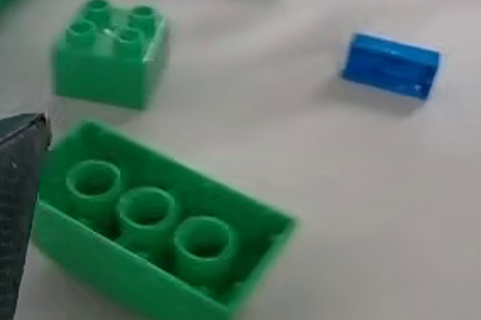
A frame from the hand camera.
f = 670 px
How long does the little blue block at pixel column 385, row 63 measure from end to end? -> 3.1 centimetres or so.
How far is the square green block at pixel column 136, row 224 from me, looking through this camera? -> It's roughly 14.9 centimetres from the lens.
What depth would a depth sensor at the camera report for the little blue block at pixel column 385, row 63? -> Roughly 23.5 centimetres.
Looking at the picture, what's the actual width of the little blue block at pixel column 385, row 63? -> Something like 1.7 centimetres.
